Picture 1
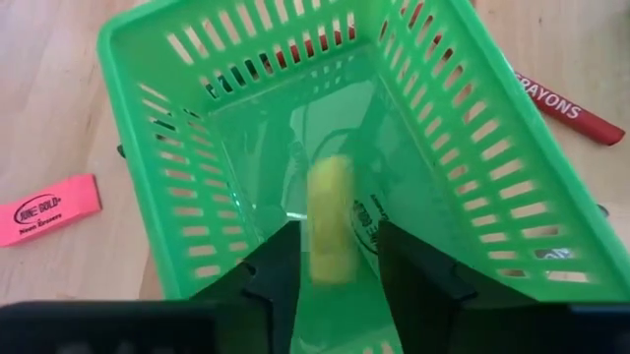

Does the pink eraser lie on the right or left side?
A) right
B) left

B)

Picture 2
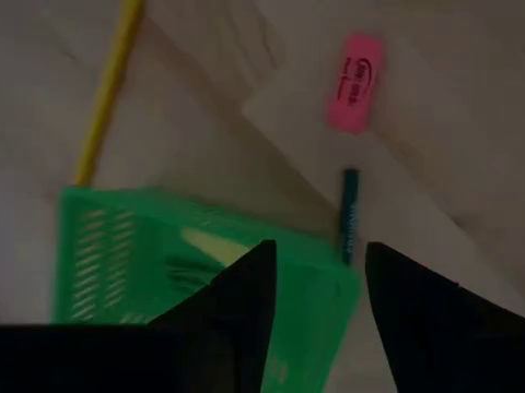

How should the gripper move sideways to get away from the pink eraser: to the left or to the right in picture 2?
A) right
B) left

B)

